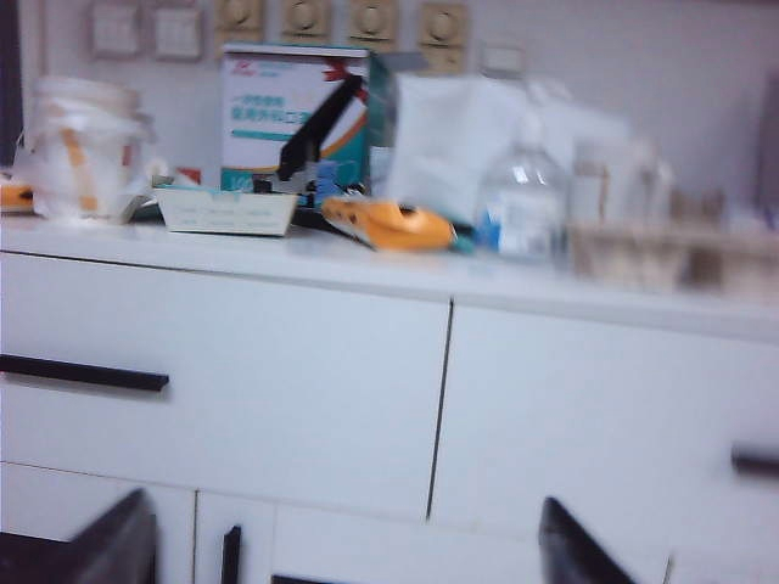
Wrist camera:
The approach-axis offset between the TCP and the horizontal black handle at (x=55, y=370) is 11.2 inches.
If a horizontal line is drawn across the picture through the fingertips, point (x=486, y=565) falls below it.
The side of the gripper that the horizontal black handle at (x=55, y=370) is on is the left.
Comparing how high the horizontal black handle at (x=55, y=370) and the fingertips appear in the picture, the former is higher.
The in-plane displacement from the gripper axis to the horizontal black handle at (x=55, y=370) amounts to 10.8 inches to the left and 8.3 inches down.
